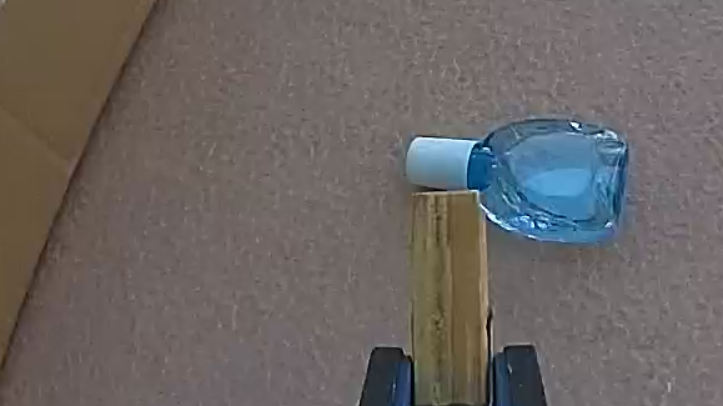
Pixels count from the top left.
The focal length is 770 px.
Query: Suppose a robot must pull the small blue bottle at (547, 179), not push it, so it ends up further off-centre in the image. Which side of the small blue bottle at (547, 179) should the gripper hold, left or right?
1. right
2. left
Result: 1
Query: Nudging the small blue bottle at (547, 179) so it sits nearer the image's vertical centre line means moving it which way, right or left?
1. left
2. right
Result: 1
